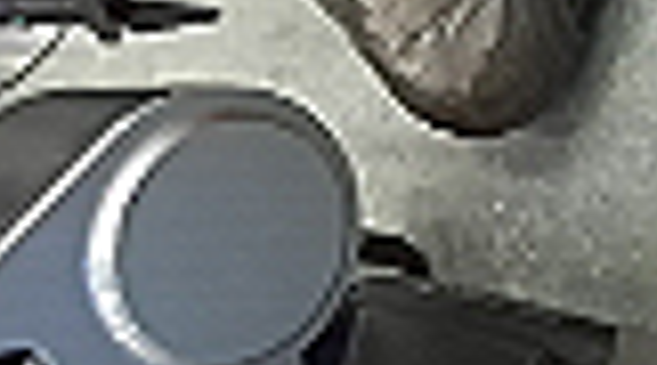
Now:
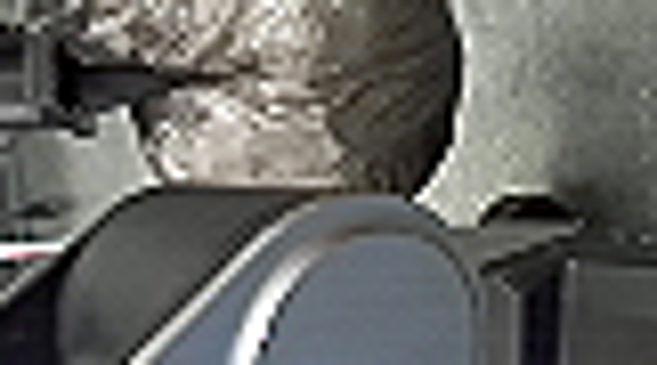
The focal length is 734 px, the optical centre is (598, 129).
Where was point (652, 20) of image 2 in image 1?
hidden
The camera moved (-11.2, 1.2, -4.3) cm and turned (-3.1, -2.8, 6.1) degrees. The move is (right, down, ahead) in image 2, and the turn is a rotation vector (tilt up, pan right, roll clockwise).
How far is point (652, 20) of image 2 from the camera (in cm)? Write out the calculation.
Same point in image 1: hidden, so can't triangulate
Estimated depth ~ 77.2 cm
